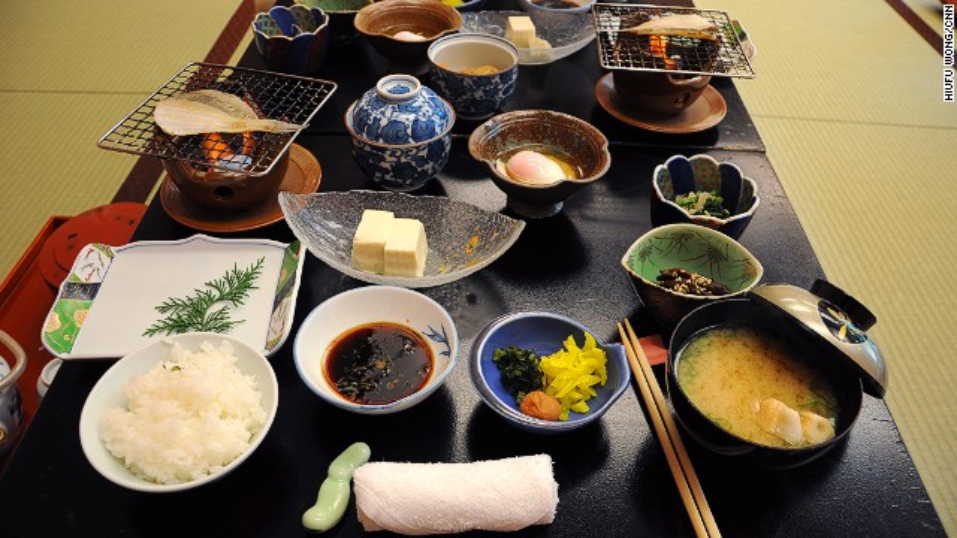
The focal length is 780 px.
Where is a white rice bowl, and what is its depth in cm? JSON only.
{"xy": [178, 413], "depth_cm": 46.1}
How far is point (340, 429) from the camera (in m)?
0.497
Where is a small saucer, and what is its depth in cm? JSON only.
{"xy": [248, 218], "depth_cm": 63.6}
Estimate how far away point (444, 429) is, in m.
0.500
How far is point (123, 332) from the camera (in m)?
0.542
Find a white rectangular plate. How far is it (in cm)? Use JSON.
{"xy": [159, 277], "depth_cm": 58.5}
